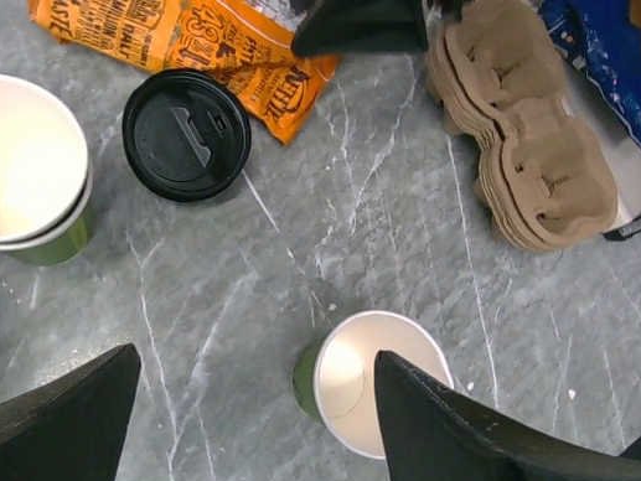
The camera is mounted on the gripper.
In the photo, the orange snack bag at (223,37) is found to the left of the gripper.
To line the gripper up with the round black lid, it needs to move 2.5 inches to the left.
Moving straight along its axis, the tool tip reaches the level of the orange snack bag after 12.2 inches.
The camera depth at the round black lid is 14.3 inches.
